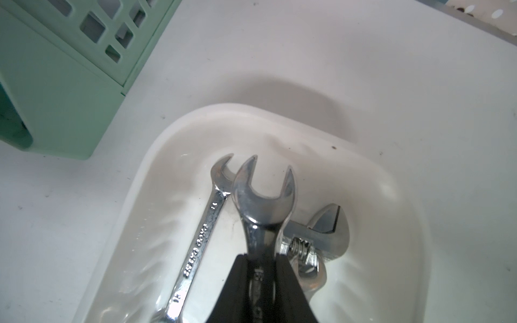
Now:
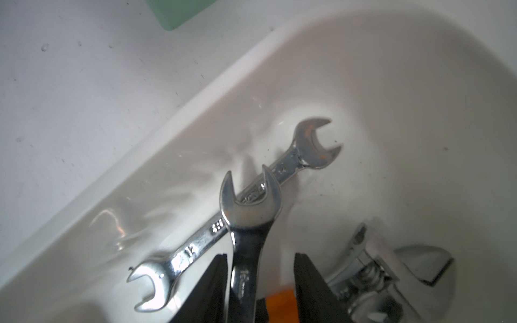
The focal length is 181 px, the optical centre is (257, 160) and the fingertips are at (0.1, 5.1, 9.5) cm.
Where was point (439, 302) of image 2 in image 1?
[342, 239]
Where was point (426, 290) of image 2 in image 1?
[331, 237]
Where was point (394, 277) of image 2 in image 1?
[309, 241]
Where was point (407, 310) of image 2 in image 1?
[324, 256]
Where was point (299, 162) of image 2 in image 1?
[222, 195]
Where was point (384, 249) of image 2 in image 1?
[296, 227]
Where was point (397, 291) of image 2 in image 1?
[314, 248]
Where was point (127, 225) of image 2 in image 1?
[126, 307]
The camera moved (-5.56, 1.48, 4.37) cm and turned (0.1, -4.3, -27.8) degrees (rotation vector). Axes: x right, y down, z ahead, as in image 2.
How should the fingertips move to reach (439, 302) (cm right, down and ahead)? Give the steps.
Match in image 1: (342, 239)
Lens distortion: small
Without the rotation = (342, 239) rotated by (-0.1, 4.3, 27.8) degrees = (310, 276)
Disparity in x = 310 - 439 = -129 px
Pixels from centre = 310 - 257 = 53 px
Depth = (focal length * move right - pixels from centre * move ahead) / disparity = (181 * (-5.56) - 53 * 4.37) / (-129) = (-1006.36 - 231.61) / (-129) = -1237.97 / (-129) = 9.6 cm
Right of the camera ≈ 9.7 cm
Down from the camera ≈ 7.0 cm
Offset = (right, down, depth) - fingertips = (9.7, 7.0, 9.6) - (0.1, 5.1, 9.5) = (9.6, 1.9, 0.1) cm
Would the fingertips close on that exact spot? no
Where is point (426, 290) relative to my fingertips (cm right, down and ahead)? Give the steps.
Match in image 1: (331, 237)
Lens distortion: small
Without the rotation = (331, 237) rotated by (-0.1, 4.3, 27.8) degrees = (300, 269)
Disparity in x = 300 - 426 = -126 px
Pixels from centre = 300 - 257 = 43 px
Depth = (focal length * move right - pixels from centre * move ahead) / disparity = (181 * (-5.56) - 43 * 4.37) / (-126) = (-1006.36 - 187.91) / (-126) = -1194.27 / (-126) = 9.5 cm
Right of the camera ≈ 8.9 cm
Down from the camera ≈ 6.4 cm
Offset = (right, down, depth) - fingertips = (8.9, 6.4, 9.5) - (0.1, 5.1, 9.5) = (8.8, 1.3, 0.0) cm
Would the fingertips close on that exact spot? no
